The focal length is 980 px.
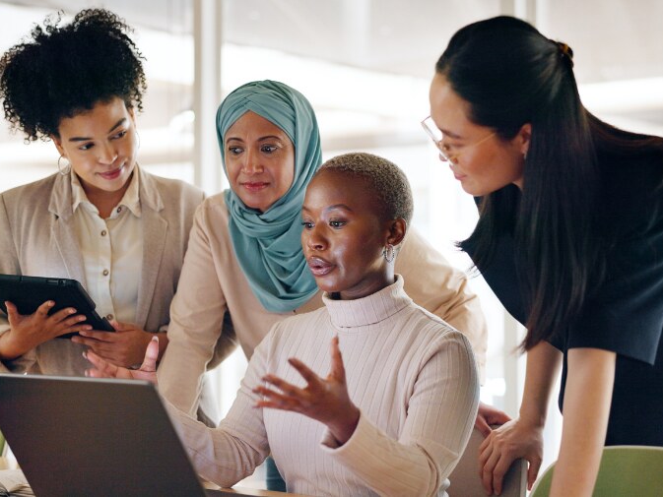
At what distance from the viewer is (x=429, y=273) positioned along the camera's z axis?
224cm

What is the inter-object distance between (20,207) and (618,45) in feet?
6.58

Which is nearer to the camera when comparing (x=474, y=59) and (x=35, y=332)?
(x=474, y=59)

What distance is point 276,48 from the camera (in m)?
4.04

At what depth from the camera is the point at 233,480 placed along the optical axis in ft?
6.09

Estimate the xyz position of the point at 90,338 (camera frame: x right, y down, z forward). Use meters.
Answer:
(-0.59, 0.22, 2.41)

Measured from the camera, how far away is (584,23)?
3.37 metres

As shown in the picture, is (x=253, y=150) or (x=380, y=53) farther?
(x=380, y=53)

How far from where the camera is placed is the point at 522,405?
1755 mm

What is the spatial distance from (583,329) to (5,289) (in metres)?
1.52

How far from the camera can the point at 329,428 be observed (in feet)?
4.46

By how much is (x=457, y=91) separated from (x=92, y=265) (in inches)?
53.8

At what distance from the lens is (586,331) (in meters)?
1.38

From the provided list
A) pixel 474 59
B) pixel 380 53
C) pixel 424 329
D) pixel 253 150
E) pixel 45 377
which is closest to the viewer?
pixel 45 377

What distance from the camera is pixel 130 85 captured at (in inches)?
102

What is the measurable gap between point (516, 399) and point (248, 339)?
4.90ft

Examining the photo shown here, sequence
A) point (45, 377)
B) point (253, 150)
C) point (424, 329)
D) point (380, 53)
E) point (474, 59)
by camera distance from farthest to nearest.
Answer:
1. point (380, 53)
2. point (253, 150)
3. point (424, 329)
4. point (474, 59)
5. point (45, 377)

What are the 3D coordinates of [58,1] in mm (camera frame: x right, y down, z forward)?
(-1286, -1165, 4622)

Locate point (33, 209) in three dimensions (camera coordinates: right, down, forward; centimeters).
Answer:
(-80, -11, 262)

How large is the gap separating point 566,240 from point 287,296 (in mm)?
982

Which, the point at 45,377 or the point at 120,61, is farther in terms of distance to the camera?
the point at 120,61

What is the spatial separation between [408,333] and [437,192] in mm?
1981

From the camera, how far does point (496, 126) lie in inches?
58.0
